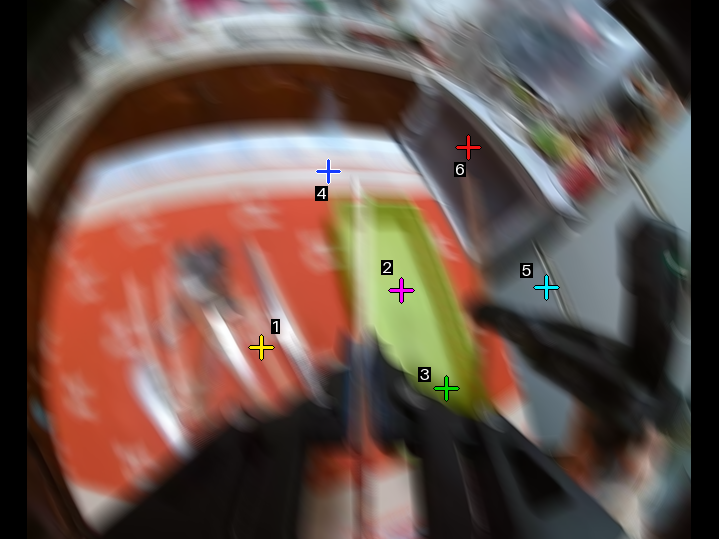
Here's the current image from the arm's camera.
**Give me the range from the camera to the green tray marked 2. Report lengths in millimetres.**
Close to 323mm.

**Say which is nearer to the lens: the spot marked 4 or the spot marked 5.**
It looks like the spot marked 4 is nearer.

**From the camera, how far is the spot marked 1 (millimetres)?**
The spot marked 1 sits about 243mm away.

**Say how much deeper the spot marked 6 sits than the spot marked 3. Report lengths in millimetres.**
376mm behind.

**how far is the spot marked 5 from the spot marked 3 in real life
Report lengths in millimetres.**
roughly 452mm

